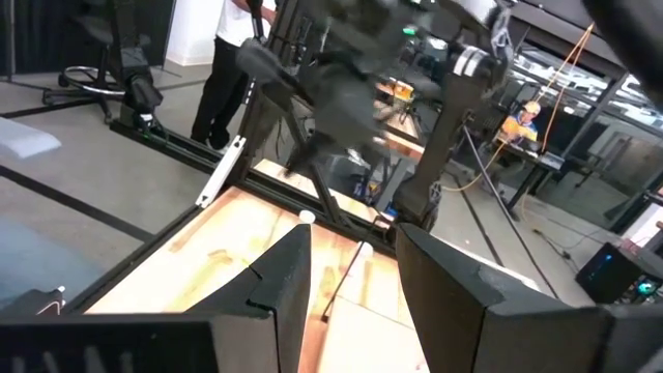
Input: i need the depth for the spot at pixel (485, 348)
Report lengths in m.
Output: 0.06 m
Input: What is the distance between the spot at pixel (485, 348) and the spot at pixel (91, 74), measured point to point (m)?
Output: 3.19 m
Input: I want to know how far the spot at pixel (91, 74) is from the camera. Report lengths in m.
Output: 2.53 m
